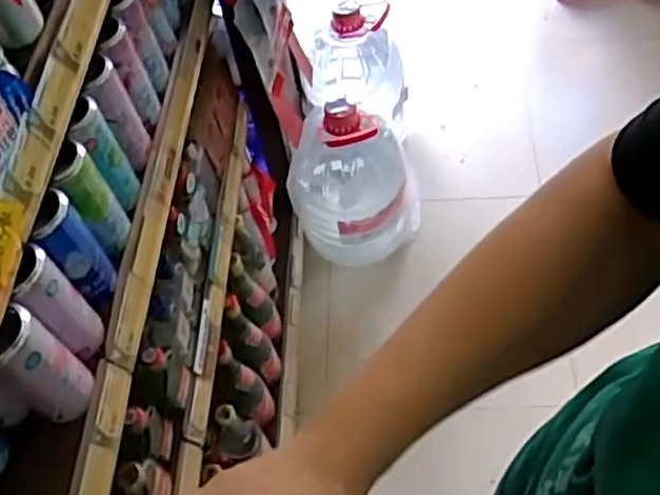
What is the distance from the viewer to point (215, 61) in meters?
1.167

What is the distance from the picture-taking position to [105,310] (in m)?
0.754

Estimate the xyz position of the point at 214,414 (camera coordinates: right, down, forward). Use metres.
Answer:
(-0.170, 0.243, 1.108)

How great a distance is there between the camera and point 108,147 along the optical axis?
0.746 m

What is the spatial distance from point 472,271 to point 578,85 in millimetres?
1608

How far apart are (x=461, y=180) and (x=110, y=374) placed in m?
1.200

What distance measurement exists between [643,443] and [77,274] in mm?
537

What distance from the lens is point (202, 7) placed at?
1037 millimetres

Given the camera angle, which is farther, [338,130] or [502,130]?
[502,130]

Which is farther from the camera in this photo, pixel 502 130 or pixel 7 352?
pixel 502 130

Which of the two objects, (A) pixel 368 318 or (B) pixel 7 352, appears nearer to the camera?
(B) pixel 7 352

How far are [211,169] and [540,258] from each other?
0.766 metres

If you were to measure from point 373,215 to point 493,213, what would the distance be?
40.7 centimetres

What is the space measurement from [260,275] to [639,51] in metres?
1.168

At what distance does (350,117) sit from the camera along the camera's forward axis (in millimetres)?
1331

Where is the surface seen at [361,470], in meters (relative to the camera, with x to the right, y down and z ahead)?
(0.017, 0.114, 0.389)

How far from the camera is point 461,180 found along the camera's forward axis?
176.5 centimetres

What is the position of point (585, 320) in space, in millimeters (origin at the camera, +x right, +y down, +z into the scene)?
(147, 41, 418)

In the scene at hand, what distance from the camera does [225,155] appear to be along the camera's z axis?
1.159 meters

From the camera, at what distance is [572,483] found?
17.38 inches

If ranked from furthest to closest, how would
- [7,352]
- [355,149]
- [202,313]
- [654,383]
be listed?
[355,149]
[202,313]
[7,352]
[654,383]

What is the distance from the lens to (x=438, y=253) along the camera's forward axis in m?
1.722

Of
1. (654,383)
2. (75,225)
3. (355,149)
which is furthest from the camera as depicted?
(355,149)
